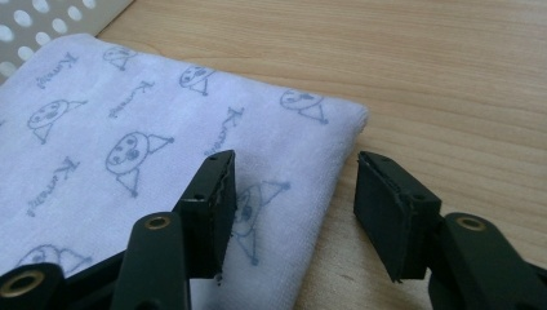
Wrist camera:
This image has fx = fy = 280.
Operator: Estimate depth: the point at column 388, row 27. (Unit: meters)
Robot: Somewhere near 0.163 m.
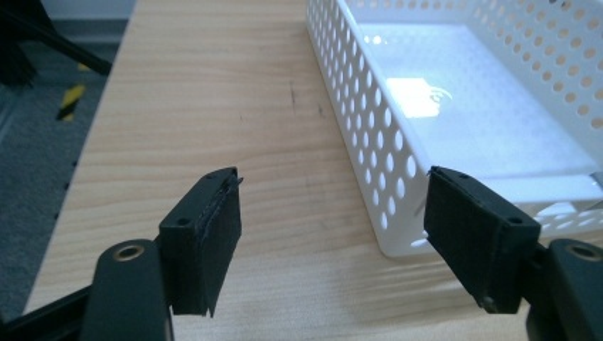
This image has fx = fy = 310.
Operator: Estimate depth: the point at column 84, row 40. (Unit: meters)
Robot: Somewhere near 1.285 m.
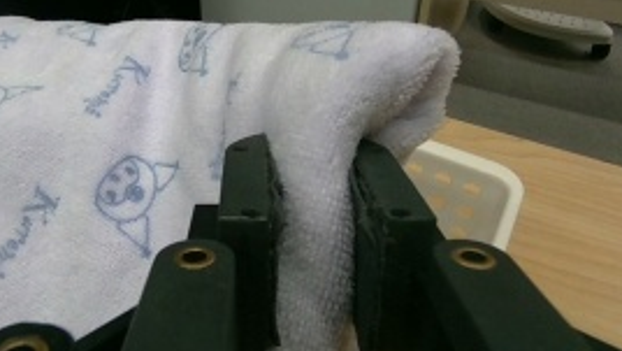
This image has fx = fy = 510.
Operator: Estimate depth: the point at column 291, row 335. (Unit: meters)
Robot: Somewhere near 0.084 m.
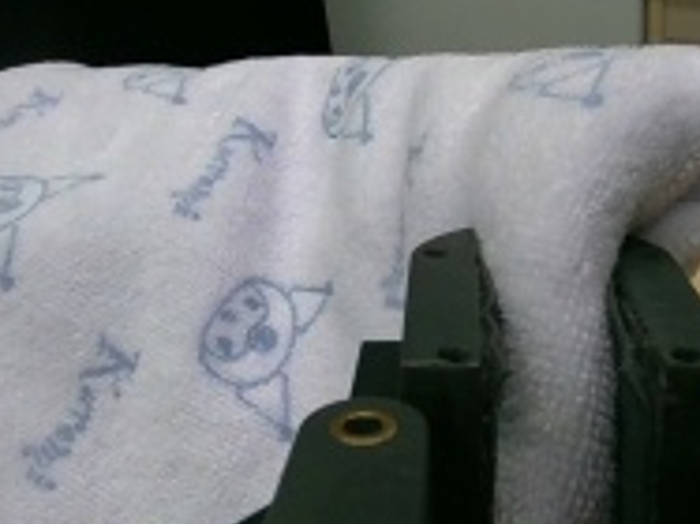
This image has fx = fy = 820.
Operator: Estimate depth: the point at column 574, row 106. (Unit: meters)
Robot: Somewhere near 0.098 m.
